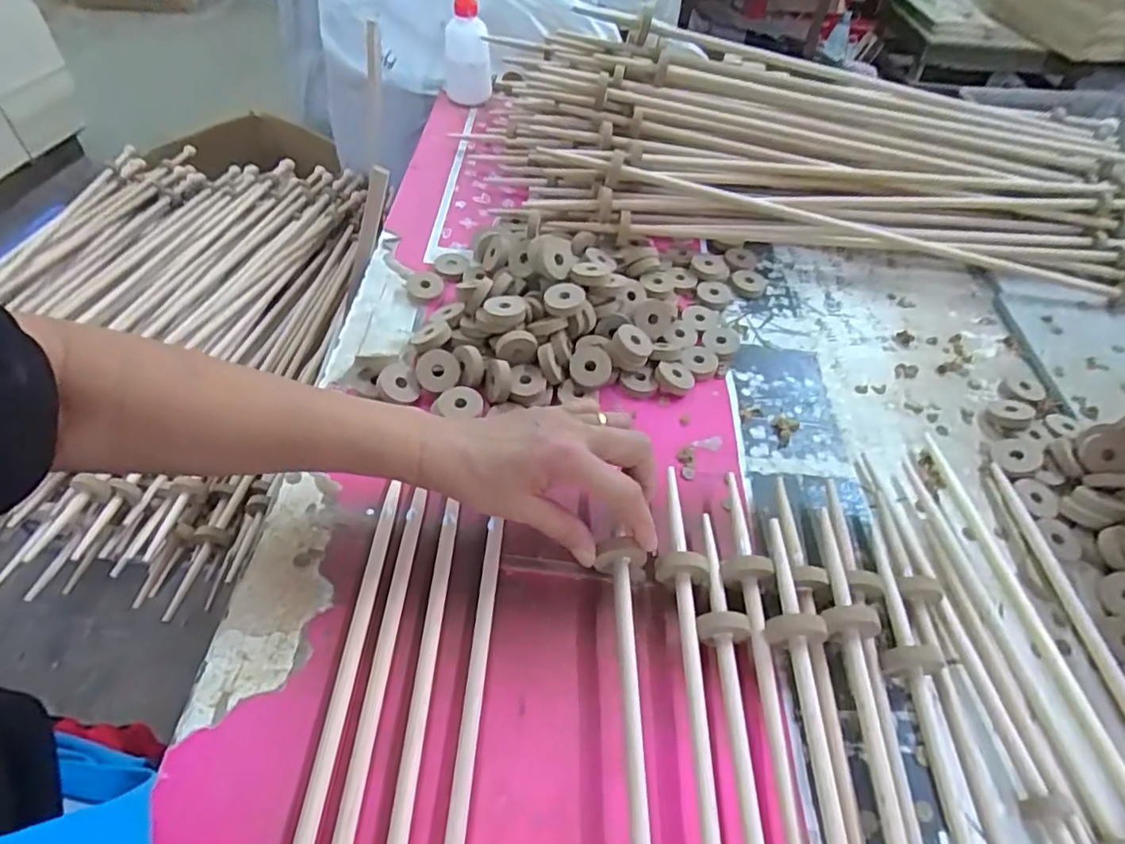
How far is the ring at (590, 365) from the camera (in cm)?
51.1
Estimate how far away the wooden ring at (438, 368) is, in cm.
50.4
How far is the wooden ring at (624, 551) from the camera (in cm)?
39.9
